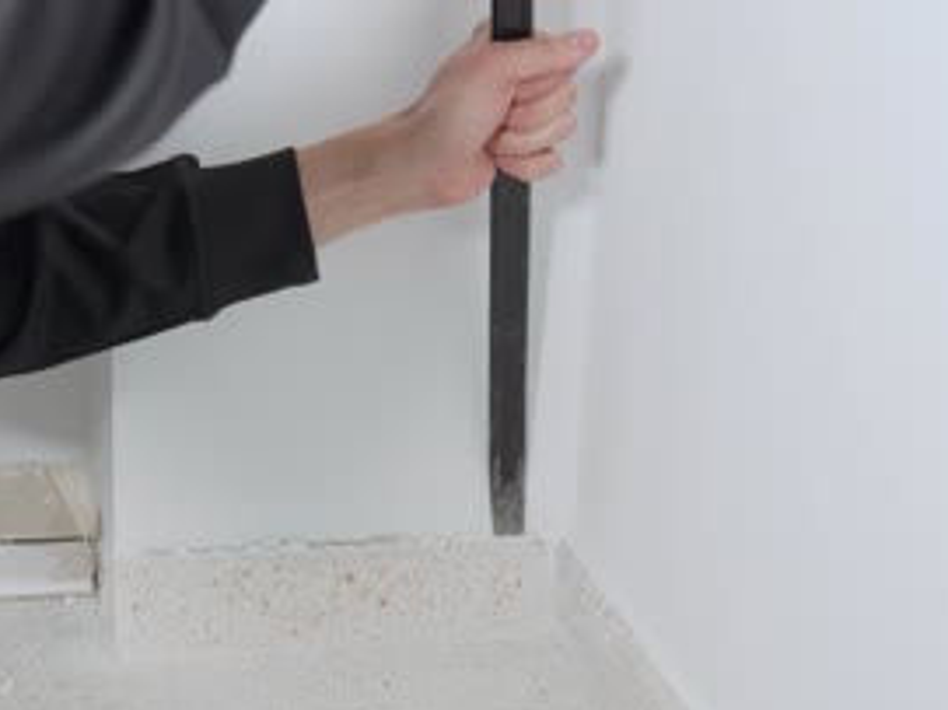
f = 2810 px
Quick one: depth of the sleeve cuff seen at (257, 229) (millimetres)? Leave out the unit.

1853

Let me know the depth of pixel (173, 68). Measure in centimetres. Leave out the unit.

137.7

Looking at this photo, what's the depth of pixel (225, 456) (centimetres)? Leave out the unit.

207.5

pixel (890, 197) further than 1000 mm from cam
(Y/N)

Y

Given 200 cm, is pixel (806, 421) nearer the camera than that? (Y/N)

Y

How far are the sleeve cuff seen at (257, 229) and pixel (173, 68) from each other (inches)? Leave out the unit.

18.8

